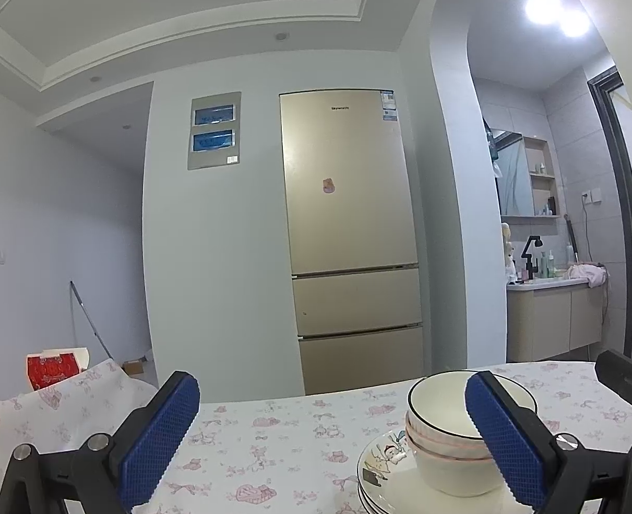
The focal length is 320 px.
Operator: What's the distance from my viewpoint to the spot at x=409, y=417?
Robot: 232mm
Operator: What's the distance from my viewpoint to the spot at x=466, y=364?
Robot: 1348mm
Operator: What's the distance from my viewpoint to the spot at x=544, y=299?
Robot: 1349mm
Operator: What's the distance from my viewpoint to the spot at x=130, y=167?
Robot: 3351mm
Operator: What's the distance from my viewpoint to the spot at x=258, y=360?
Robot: 1735mm
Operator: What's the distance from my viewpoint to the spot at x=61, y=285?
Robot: 2184mm
